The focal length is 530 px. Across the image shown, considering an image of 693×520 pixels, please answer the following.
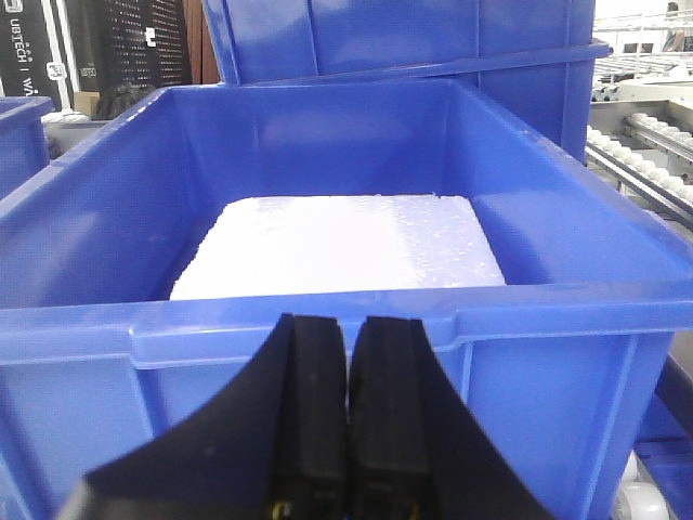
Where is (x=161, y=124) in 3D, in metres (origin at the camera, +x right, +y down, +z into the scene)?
(-0.183, -0.117, 0.568)

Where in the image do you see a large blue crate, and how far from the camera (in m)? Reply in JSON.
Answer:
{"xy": [326, 239], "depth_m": 0.455}

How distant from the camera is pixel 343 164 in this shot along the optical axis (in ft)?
2.135

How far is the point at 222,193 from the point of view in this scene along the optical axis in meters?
0.665

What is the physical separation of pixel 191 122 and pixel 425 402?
600 millimetres

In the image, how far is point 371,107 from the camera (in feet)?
2.056

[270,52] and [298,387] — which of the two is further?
[270,52]

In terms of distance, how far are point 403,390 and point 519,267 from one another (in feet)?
1.078

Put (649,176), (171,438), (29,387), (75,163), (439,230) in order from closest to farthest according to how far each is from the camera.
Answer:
1. (171,438)
2. (29,387)
3. (75,163)
4. (439,230)
5. (649,176)

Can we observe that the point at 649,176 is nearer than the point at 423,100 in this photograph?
No

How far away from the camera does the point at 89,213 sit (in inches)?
14.97

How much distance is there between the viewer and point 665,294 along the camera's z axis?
0.677 feet

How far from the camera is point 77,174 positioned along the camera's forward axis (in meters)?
0.370

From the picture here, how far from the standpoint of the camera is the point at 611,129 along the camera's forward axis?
116.5cm

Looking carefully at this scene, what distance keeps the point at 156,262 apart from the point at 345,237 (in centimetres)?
18.4

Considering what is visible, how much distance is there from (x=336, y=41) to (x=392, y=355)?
0.572 metres

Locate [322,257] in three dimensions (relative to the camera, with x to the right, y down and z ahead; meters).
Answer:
(-0.011, 0.018, 0.426)

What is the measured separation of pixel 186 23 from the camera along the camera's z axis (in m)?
1.967
